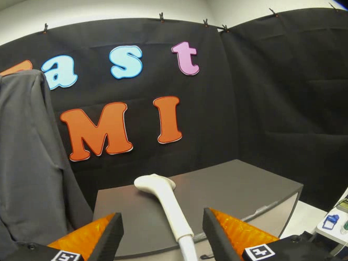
The Euclidean distance from the spot at pixel (90, 145) to the white plastic steamer wand at (170, 207) measures 76 centimeters.
The Euclidean distance from the spot at pixel (194, 143) to the spot at pixel (88, 146) measures 71 centimeters.
The Euclidean distance from the spot at pixel (278, 56) to the spot at pixel (247, 86) measures 39 centimeters.
The Euclidean distance from the spot at pixel (142, 236) to the spot at pixel (153, 210) measures 9 centimeters.
Given the spot at pixel (90, 145) and the white plastic steamer wand at (170, 207), the farther one from the lens is the spot at pixel (90, 145).
The camera's distance to the spot at pixel (88, 146) comes out to 90 centimeters.
The distance between the lens and the spot at pixel (194, 143) is 120 centimeters.
Checking the spot at pixel (247, 86) against the spot at pixel (278, 56), the one with less depth is the spot at pixel (278, 56).
